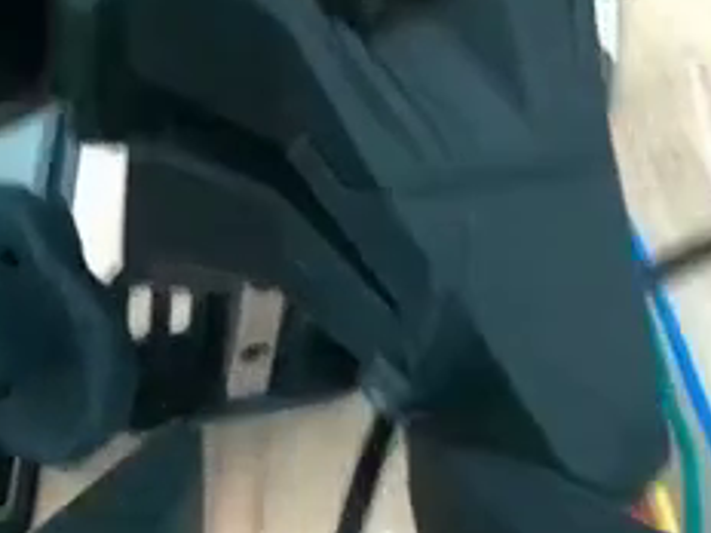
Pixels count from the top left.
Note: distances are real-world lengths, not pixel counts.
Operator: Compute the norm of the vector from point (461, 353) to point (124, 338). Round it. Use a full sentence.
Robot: distance from point (461, 353) to point (124, 338) is roughly 10 cm
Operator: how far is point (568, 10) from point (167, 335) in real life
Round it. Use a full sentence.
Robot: A straight line from point (167, 335) to point (568, 10) would be 11 cm long.
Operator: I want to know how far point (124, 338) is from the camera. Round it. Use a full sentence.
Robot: The range from the camera to point (124, 338) is 19 cm.
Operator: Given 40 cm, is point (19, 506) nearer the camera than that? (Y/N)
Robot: Y.
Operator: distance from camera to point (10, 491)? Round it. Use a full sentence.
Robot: From the viewpoint of this photo, point (10, 491) is 23 cm away.
